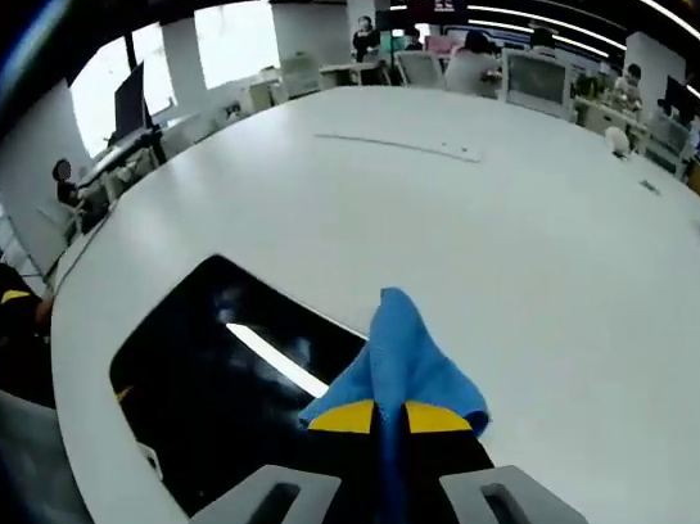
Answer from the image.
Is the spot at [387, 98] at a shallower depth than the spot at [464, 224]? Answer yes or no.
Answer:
No
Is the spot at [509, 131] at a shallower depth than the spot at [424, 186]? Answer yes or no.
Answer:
No
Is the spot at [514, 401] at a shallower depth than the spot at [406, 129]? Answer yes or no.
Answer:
Yes
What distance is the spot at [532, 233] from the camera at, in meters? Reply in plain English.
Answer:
0.209 m from the camera.
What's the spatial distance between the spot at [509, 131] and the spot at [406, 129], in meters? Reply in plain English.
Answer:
I get 0.216 m.
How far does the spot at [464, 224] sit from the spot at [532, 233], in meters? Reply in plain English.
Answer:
I'd say 0.068 m.
